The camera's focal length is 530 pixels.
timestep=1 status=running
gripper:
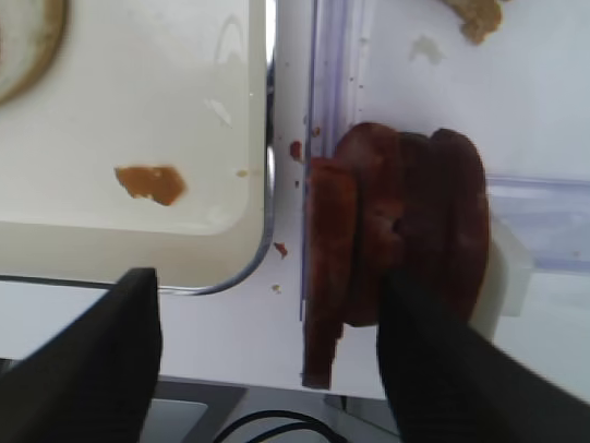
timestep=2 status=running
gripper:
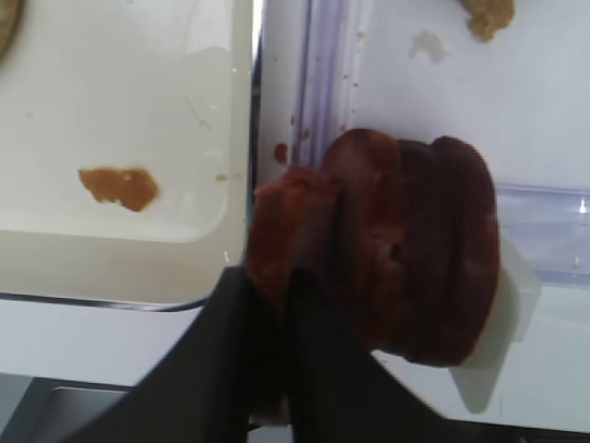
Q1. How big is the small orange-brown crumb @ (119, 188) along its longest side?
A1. about 2.5 cm

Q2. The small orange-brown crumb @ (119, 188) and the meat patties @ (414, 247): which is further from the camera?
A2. the small orange-brown crumb

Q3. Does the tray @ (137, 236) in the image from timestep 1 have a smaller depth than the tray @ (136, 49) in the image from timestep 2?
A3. no

